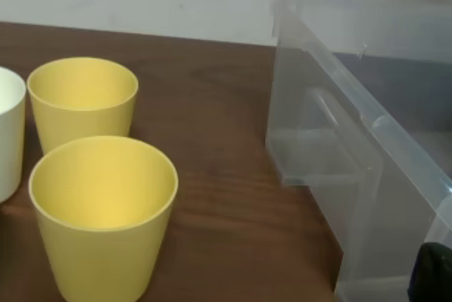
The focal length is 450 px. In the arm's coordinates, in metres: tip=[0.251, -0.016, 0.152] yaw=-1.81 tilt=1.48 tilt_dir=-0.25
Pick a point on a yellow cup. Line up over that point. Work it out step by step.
Yellow cup: pixel (104, 180)
Going straight down, the gripper lands: below the picture
Offset right in the picture ≈ -0.037 m
Offset up in the picture ≈ 0.146 m
Picture right, in the arm's axes = (cos(yaw), sin(yaw)) = (cos(-1.81), sin(-1.81)) = (-0.237, -0.972)
Picture up, in the arm's axes = (-sin(yaw), cos(yaw)) = (0.972, -0.237)
Move = offset right × picture right + offset up × picture up = -0.037 × (-0.237, -0.972) + 0.146 × (0.972, -0.237) = (0.151, 0.001) m
New position = tip + move = (0.251, -0.016) + (0.151, 0.001) = (0.402, -0.015) m
Distance to move = √(0.151² + 0.001²) = 0.151 m
Lined up before the move (within 0.02 m)? 0.151 ≥ 0.02, so no
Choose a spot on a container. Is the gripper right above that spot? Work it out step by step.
Container: pixel (383, 67)
Going straight down, the gripper lands: below the picture
Offset right in the picture ≈ 0.190 m
Offset up in the picture ≈ 0.306 m
Picture right, in the arm's axes = (cos(yaw), sin(yaw)) = (cos(-1.81), sin(-1.81)) = (-0.237, -0.972)
Picture up, in the arm's axes = (-sin(yaw), cos(yaw)) = (0.972, -0.237)
Move = offset right × picture right + offset up × picture up = 0.190 × (-0.237, -0.972) + 0.306 × (0.972, -0.237) = (0.252, -0.257) m
New position = tip + move = (0.251, -0.016) + (0.252, -0.257) = (0.503, -0.273) m
Distance to move = √(0.252² + (-0.257)²) = 0.360 m
Lined up (within 0.02 m)? 0.360 ≥ 0.02, so no
